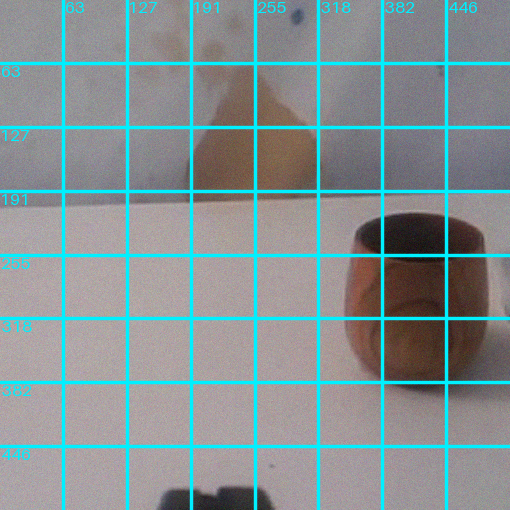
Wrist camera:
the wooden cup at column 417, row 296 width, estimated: 7.3 centimetres
